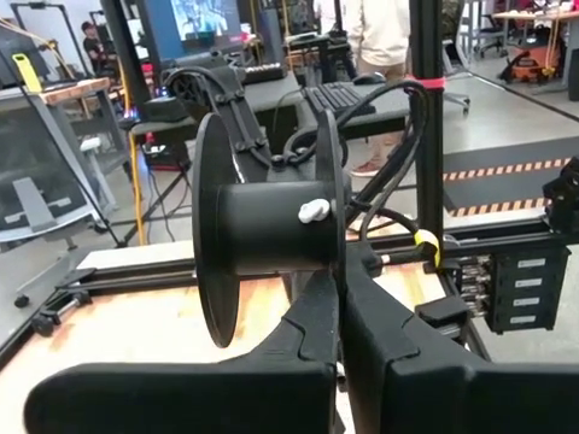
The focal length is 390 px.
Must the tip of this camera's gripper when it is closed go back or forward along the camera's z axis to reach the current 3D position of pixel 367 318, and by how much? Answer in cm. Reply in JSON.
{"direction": "back", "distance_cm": 3.7}

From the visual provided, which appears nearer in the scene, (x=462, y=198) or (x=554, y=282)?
(x=554, y=282)

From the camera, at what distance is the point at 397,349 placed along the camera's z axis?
0.061 meters

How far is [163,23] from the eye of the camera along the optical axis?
90.4 cm

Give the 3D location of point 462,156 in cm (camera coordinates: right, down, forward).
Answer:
(124.3, -43.7, 276.6)

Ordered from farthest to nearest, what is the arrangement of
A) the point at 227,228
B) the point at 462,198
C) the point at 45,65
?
the point at 45,65 → the point at 462,198 → the point at 227,228

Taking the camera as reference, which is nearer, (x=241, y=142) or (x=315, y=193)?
(x=315, y=193)

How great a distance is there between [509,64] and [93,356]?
4.929 metres

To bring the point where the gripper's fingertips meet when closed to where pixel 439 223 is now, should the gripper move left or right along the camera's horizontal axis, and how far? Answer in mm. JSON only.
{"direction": "right", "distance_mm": 240}

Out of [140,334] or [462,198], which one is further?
[462,198]

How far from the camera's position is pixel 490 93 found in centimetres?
419.4

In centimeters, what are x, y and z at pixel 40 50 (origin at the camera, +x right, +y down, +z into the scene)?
(-215.9, -144.8, 343.0)

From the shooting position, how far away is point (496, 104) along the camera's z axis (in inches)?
148.85

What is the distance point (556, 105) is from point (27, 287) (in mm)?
4376

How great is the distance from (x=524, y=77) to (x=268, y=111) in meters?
4.281

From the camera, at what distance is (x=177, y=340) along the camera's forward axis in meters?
0.628

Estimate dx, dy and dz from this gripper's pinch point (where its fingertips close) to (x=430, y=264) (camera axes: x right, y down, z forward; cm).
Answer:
(23.2, 6.3, 56.5)

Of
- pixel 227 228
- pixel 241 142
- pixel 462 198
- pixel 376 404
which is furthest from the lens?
pixel 462 198

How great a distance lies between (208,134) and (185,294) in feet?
2.169

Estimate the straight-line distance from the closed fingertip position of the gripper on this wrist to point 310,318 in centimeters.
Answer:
3.8

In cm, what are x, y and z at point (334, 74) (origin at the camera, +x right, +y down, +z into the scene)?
(38.3, -120.8, 330.0)

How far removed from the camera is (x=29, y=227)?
1.891 m

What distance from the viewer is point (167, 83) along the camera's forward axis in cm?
47.1

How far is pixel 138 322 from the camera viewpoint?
0.687 meters

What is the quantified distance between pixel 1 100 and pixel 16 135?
166mm

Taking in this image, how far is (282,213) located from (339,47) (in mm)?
3417

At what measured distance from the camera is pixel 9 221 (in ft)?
6.225
